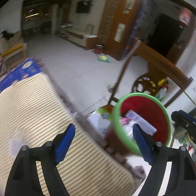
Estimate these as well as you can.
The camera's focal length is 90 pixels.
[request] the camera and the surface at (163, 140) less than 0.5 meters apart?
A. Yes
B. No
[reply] A. Yes
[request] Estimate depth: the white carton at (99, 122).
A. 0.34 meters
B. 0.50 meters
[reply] B. 0.50 meters
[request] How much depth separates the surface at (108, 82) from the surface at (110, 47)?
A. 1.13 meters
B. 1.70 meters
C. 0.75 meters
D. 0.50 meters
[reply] D. 0.50 meters
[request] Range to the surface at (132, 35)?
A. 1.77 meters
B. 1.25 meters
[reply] A. 1.77 meters
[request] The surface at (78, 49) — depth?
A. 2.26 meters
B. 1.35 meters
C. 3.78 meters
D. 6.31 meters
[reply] A. 2.26 meters
